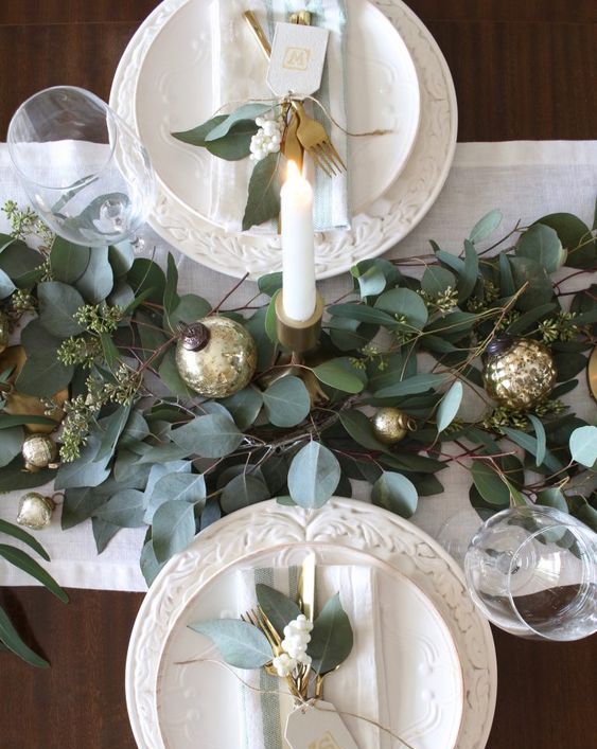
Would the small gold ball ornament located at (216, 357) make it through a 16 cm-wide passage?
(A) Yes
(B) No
(A)

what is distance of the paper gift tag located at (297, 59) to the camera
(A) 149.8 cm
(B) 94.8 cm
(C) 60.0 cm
(B)

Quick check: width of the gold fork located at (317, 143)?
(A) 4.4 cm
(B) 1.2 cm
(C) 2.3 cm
(C)

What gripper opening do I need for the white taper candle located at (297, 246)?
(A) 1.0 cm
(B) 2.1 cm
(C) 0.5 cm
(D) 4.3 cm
(B)

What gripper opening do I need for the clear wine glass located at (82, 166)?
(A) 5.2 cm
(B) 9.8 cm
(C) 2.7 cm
(B)

